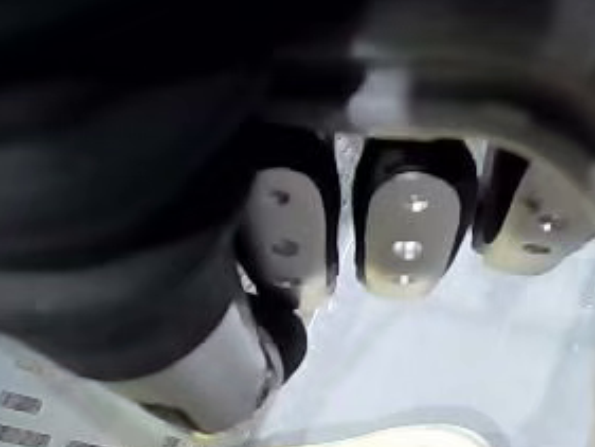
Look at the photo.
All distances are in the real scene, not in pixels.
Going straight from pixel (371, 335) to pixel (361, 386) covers 29 mm.
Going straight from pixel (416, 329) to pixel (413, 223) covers 256 mm.
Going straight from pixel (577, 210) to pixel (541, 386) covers 240 mm.
